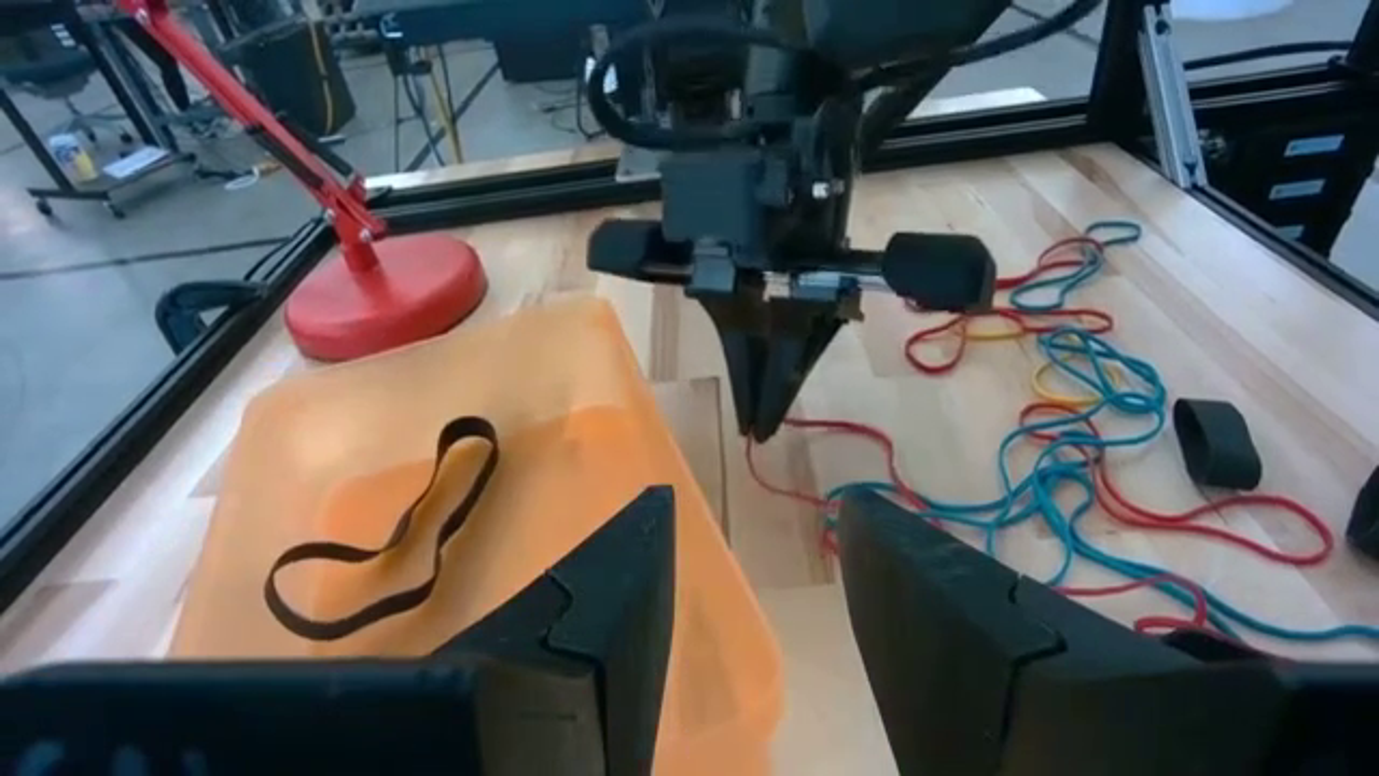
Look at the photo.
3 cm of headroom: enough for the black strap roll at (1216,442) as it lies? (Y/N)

Y

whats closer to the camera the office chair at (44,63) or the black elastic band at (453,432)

Going with the black elastic band.

